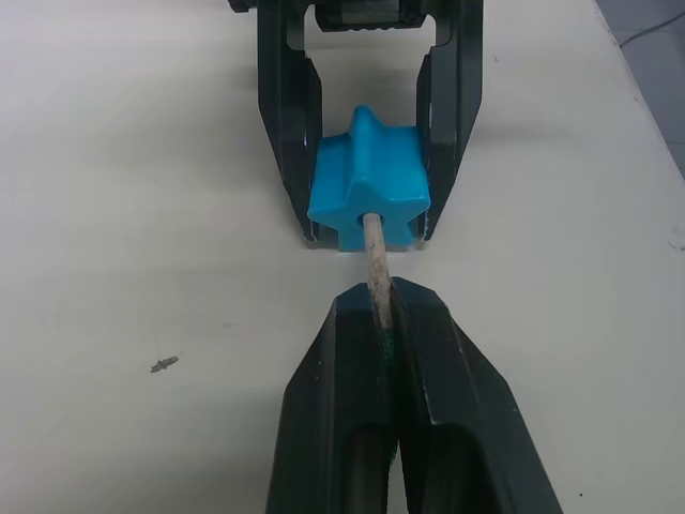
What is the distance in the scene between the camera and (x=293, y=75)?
0.386 feet

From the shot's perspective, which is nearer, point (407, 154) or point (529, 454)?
point (529, 454)

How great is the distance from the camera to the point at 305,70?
119 mm

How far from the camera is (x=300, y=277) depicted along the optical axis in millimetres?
130

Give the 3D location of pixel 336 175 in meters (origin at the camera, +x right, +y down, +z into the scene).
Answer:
(-0.002, -0.023, 0.118)

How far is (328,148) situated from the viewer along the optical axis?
0.12m

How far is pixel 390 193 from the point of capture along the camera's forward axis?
0.11 metres

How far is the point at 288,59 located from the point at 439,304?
82 millimetres

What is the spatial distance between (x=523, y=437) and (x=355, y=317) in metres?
0.03

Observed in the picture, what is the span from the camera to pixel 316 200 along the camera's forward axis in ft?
0.39

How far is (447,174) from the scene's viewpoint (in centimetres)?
11.9

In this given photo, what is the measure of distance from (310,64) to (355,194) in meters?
0.04

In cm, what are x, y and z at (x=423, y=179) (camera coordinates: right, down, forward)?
(2.2, -2.1, 11.5)

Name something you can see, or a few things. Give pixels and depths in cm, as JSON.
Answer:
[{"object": "blue block", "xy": [367, 193], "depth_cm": 10.9}]

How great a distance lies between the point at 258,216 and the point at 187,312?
1.51 inches

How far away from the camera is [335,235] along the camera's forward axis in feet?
0.45

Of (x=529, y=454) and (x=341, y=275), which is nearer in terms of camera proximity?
(x=529, y=454)
